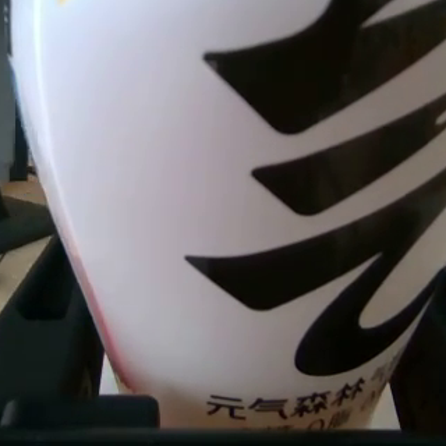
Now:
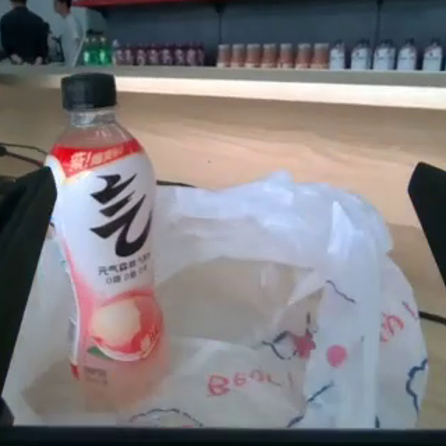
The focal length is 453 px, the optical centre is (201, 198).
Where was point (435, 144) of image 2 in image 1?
out of view
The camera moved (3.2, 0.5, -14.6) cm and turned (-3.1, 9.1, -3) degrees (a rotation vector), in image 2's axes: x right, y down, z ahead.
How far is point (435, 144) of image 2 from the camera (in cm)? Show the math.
In image 1: out of view, so can't triangulate
Depth by eye ≈ 45.6 cm
